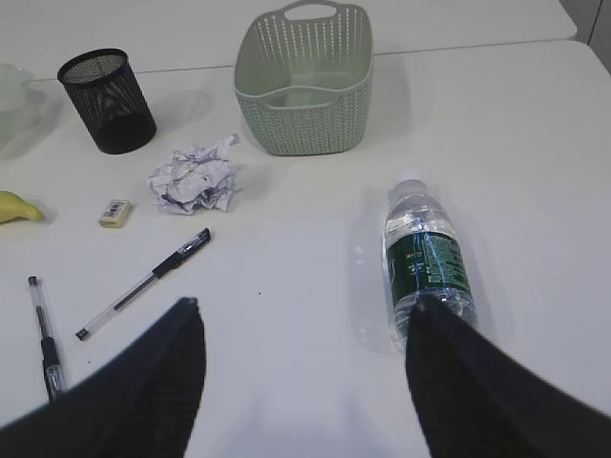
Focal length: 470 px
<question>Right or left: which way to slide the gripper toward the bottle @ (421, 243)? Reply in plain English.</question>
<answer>In the photo, the bottle @ (421, 243) is found to the right of the gripper.</answer>
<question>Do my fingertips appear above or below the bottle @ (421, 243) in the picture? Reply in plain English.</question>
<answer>In the picture, the fingertips are below the bottle @ (421, 243).</answer>
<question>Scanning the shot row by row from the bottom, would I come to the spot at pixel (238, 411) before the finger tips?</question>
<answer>Yes.</answer>
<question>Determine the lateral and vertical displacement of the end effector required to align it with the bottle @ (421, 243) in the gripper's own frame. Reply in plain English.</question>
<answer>The in-plane displacement from the gripper axis to the bottle @ (421, 243) amounts to 3.8 inches right and 4.1 inches down.</answer>
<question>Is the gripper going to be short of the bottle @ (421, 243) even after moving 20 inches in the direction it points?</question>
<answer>no</answer>
